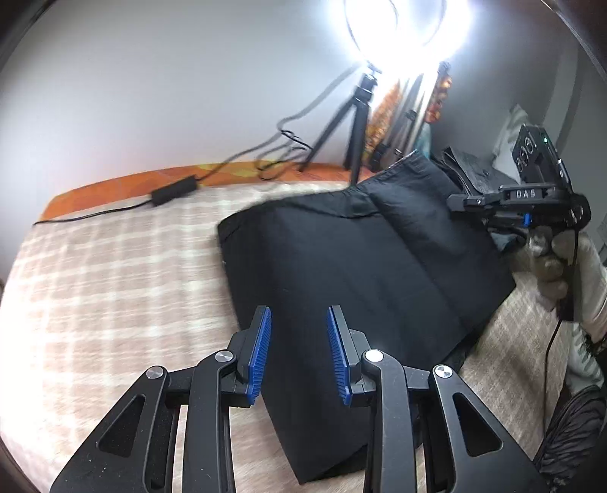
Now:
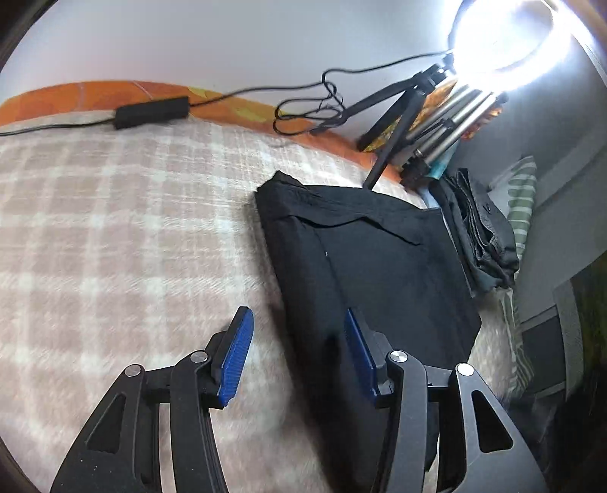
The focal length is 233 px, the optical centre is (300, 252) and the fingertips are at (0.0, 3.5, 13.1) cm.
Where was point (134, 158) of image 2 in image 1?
[171, 221]
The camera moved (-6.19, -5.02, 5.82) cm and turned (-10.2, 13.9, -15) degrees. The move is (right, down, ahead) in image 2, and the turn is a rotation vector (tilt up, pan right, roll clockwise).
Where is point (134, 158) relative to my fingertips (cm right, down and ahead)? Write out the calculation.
Match in image 1: (171, 221)
Lens distortion: too large to triangulate
Estimated depth: about 12.8 cm
Right of the camera: about -12.1 cm
Down from the camera: about -6.9 cm
From the fingertips = (right, down, depth) - fingertips = (-12.1, -6.9, 12.8) - (0.0, 3.5, 13.1) = (-12.1, -10.4, -0.3) cm
If I closed now, would that point be between the fingertips? no
